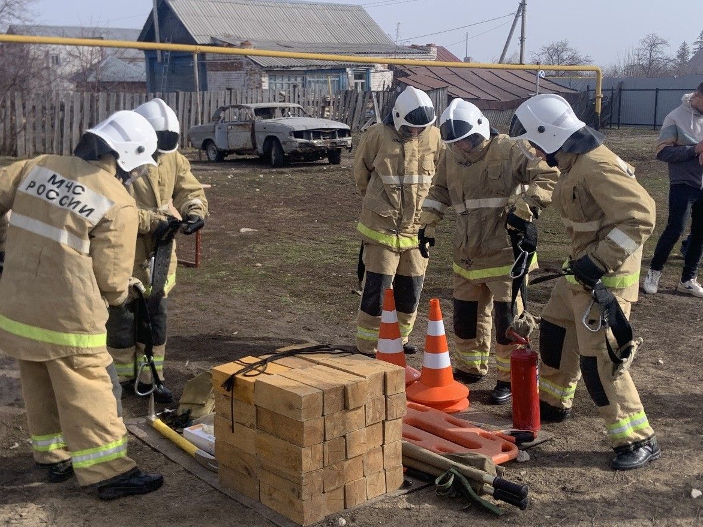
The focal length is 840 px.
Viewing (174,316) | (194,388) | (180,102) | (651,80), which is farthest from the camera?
(651,80)

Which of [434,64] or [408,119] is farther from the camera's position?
[434,64]

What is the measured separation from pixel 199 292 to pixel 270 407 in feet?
15.3

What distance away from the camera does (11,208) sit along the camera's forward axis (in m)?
4.28

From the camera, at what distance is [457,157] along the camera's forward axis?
5667 mm

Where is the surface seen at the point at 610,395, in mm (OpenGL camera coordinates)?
(1374, -701, -4426)

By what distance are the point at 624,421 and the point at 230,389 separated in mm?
2066

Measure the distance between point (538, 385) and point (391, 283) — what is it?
1407 millimetres

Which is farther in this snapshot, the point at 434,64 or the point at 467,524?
the point at 434,64

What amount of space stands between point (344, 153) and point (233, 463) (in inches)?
714

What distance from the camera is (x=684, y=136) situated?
307 inches

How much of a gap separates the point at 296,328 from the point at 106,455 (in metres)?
3.09

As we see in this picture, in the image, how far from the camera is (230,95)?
2284 centimetres

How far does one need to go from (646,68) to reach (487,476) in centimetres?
7574

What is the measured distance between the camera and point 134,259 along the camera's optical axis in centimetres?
560

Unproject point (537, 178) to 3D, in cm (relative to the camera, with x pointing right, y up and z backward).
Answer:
(120, 55, -538)

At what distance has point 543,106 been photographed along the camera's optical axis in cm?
459

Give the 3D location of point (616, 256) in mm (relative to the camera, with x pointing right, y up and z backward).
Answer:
(1360, 34, -4263)

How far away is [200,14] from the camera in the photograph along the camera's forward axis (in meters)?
36.0

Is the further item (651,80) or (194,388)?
(651,80)

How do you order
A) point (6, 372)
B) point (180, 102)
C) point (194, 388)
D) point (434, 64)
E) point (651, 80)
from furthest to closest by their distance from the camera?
1. point (651, 80)
2. point (180, 102)
3. point (434, 64)
4. point (6, 372)
5. point (194, 388)

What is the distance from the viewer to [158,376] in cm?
552

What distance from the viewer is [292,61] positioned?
2946 cm
